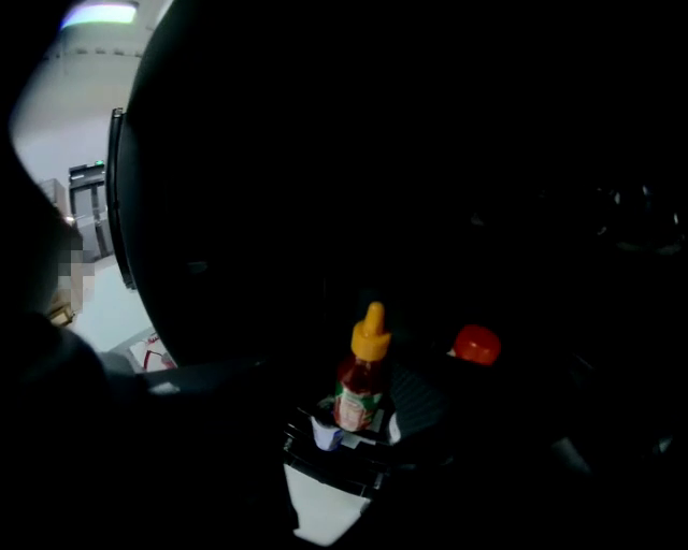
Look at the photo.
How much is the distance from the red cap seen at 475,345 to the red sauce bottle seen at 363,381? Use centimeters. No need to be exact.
I'd say 9 cm.
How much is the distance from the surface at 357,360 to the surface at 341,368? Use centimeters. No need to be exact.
I'd say 3 cm.
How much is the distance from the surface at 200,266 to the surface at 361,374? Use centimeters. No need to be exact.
I'd say 18 cm.
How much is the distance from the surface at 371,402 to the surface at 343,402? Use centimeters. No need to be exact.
I'd say 3 cm.
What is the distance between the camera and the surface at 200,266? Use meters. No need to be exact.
I'd say 0.13 m.
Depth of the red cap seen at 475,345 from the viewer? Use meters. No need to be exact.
Depth: 0.08 m.
